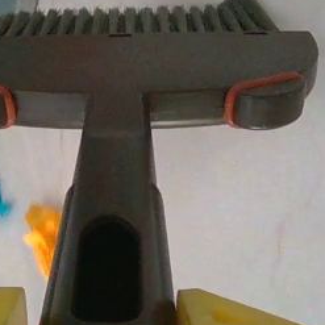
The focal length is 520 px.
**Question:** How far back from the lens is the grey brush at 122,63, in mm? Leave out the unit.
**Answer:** 177

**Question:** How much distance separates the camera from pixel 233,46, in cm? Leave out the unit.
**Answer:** 18.4

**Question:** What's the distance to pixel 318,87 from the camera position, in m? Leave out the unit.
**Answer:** 0.242

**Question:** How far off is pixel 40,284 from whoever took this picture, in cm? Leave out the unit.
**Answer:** 39.6

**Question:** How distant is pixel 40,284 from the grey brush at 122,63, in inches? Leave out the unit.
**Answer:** 10.5

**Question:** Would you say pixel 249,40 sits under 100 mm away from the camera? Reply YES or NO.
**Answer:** NO

